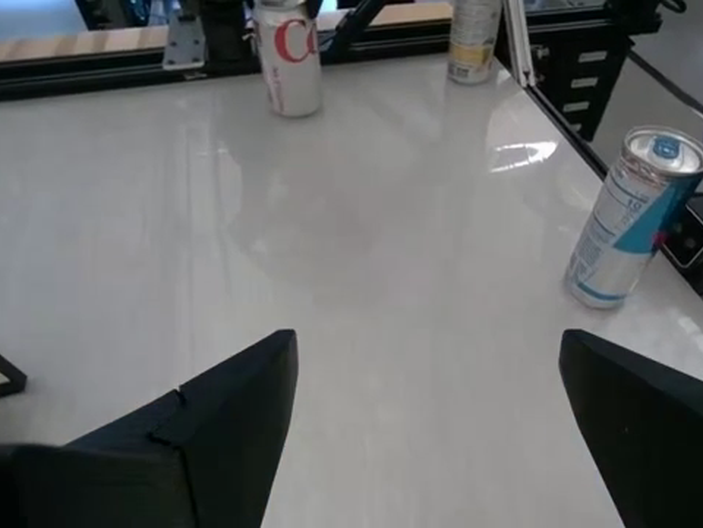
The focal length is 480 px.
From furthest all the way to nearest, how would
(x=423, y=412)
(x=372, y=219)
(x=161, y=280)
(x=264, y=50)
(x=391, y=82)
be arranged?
(x=391, y=82), (x=264, y=50), (x=372, y=219), (x=161, y=280), (x=423, y=412)

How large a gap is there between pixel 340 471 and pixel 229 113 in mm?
451

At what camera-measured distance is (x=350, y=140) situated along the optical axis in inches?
21.64

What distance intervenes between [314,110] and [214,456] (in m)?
0.566

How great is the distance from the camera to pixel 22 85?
2.013 ft

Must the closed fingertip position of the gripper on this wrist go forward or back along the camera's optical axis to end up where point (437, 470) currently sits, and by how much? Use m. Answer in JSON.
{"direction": "forward", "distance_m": 0.190}

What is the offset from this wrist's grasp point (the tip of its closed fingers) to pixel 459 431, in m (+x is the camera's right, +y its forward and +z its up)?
(0.055, 0.206, -0.093)

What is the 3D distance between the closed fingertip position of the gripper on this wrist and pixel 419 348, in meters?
0.257

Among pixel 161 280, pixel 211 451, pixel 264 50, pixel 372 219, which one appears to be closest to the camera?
pixel 211 451

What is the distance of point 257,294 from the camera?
401 mm

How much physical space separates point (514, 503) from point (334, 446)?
118 millimetres

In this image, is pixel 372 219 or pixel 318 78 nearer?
pixel 372 219

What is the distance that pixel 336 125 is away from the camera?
57.2 centimetres

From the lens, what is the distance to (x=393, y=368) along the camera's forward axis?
1.144ft

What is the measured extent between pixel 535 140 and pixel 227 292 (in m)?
0.390

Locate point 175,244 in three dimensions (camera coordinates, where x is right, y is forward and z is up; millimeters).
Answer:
(-159, 443, 18)

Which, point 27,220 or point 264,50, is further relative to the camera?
point 264,50

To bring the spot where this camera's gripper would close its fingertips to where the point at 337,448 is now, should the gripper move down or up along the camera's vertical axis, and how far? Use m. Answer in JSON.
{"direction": "down", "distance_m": 0.100}

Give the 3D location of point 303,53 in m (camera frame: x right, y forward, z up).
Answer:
(-0.052, 0.534, 0.234)

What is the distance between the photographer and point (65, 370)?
1.174 feet

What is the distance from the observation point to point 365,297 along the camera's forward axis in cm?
39.5

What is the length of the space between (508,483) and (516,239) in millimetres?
224

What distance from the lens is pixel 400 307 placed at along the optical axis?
0.386 metres

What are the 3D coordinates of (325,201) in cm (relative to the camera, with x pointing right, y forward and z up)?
(-2.5, 47.8, 6.2)

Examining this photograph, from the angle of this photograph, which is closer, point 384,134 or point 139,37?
point 384,134

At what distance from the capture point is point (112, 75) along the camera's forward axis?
62.5cm

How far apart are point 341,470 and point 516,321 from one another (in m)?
0.178
